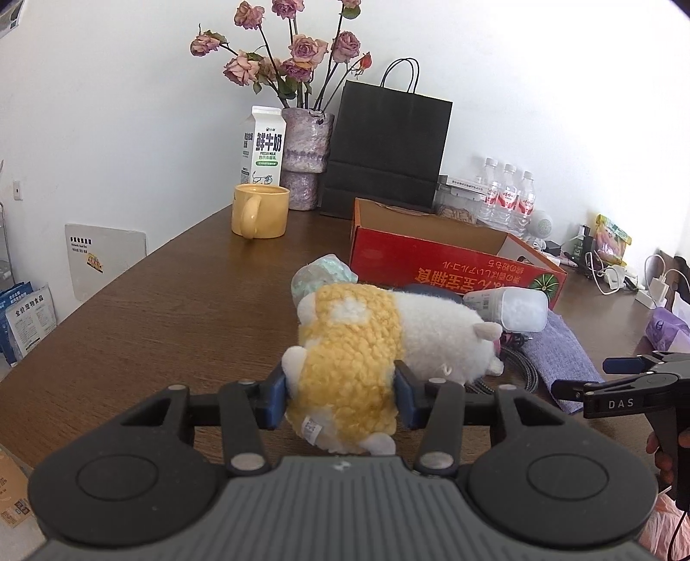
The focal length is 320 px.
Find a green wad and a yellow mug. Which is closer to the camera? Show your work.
Green wad: at (321, 274), depth ≈ 29.0 cm
Yellow mug: at (259, 209), depth ≈ 48.6 cm
Comparison: 29.0 < 48.6
Answer: green wad
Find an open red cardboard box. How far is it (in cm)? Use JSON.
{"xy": [440, 259], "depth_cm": 39.8}
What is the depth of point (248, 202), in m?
0.453
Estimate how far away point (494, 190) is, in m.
0.770
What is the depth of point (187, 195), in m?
0.835
